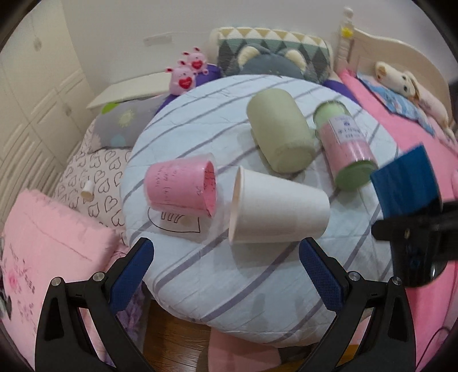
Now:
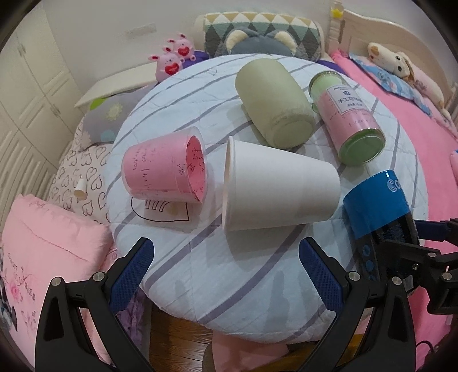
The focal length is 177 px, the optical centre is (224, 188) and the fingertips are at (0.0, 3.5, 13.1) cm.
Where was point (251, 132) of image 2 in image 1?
[257, 157]
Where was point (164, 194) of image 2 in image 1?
[181, 209]
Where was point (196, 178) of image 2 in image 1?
[207, 196]
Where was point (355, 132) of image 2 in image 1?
[350, 162]
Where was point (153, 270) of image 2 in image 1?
[166, 273]
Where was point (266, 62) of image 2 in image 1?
[276, 93]
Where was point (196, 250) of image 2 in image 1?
[205, 258]
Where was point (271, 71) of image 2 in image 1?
[279, 104]
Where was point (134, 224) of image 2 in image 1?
[150, 232]
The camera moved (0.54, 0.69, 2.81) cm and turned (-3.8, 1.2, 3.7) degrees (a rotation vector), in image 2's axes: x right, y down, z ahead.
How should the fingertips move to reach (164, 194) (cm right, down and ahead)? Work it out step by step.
Same point in image 1: (181, 209)
Lens distortion: too large to triangulate
Depth by eye ≈ 13.6 cm
Right of the camera ≈ -4.8 cm
Down from the camera ≈ 0.5 cm
From the fingertips = (right, down, depth) - fingertips = (-4.8, 0.5, 13.6) - (0.0, 3.5, 13.1) = (-4.8, -3.0, 0.5) cm
Between the fingers? no
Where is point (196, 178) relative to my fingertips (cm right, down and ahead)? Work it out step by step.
Same point in image 1: (207, 196)
Lens distortion: small
Corrected for the turn = (207, 196) rotated by (3.8, -1.2, -3.7) degrees = (203, 185)
Parallax in x = 203 - 196 = 7 px, too small to triangulate
Depth by eye ≈ 16.9 cm
Right of the camera = (x - centre x) * depth / focal length = (196 - 224) * 16.9 / 177 = -2.7 cm
Down from the camera = (y - centre y) * depth / focal length = (178 - 188) * 16.9 / 177 = -1.0 cm
From the fingertips = (right, down, depth) - fingertips = (-2.7, -1.0, 16.9) - (0.0, 3.5, 13.1) = (-2.7, -4.5, 3.8) cm
Between the fingers? no
